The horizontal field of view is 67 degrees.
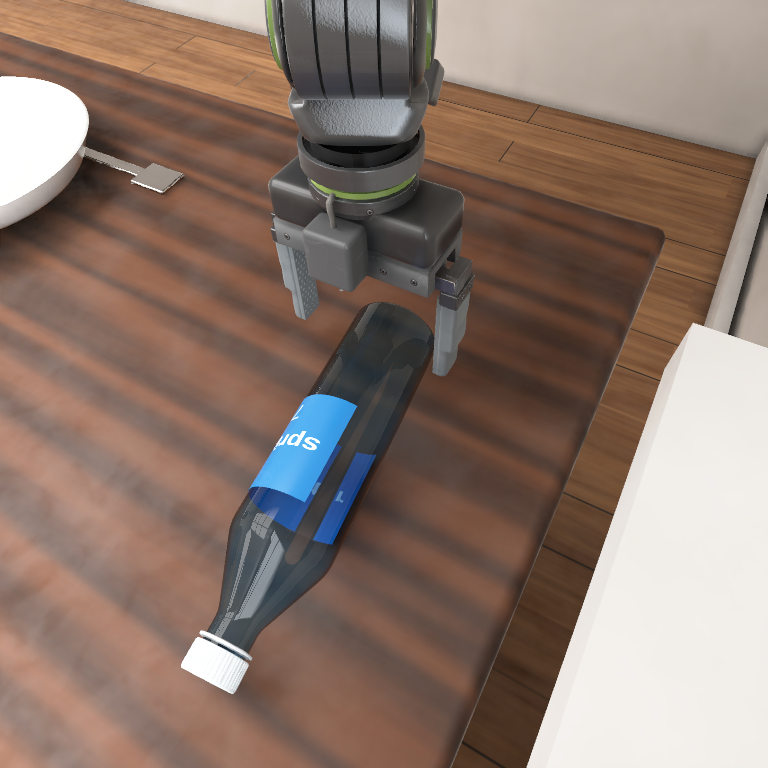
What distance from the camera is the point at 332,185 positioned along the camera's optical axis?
0.996 feet

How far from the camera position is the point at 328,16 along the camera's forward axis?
0.790 ft

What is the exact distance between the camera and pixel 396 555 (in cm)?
37.4

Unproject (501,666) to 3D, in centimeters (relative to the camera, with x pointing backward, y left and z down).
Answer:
(-105.2, -21.3, 51.2)

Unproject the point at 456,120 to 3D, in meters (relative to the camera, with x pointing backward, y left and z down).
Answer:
(-2.077, -0.259, -0.943)

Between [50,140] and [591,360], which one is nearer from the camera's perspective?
[591,360]

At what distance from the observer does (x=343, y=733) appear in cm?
31.8

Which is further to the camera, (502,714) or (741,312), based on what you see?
(741,312)

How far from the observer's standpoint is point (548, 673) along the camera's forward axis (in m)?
1.043

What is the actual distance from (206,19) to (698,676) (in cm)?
305.3

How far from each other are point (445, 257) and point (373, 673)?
0.246 meters

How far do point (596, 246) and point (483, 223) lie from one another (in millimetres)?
107

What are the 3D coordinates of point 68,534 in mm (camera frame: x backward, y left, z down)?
(-389, 211, 101)

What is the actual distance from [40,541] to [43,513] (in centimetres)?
2.0

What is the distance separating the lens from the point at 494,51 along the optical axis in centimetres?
206.2

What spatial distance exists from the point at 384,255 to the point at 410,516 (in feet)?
0.566

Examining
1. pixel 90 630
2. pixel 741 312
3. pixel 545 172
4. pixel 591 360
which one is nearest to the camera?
pixel 90 630

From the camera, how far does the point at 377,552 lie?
0.376 meters

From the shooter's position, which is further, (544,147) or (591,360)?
(544,147)

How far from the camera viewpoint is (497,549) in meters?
0.375

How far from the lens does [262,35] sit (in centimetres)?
249.3

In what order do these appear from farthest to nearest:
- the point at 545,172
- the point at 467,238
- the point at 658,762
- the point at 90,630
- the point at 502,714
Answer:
the point at 545,172, the point at 502,714, the point at 467,238, the point at 90,630, the point at 658,762

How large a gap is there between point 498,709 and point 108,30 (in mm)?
2987
